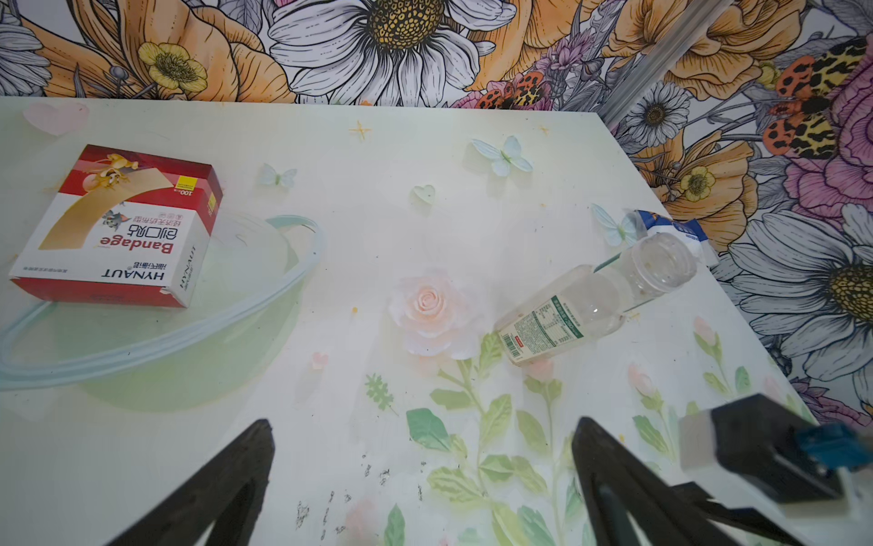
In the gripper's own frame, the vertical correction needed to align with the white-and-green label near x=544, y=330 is 4 inches down.
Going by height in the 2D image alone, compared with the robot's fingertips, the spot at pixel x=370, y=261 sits higher.
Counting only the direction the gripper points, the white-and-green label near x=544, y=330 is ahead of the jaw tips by 7 inches.
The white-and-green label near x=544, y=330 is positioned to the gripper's right.
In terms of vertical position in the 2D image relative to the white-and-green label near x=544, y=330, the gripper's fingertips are further down.
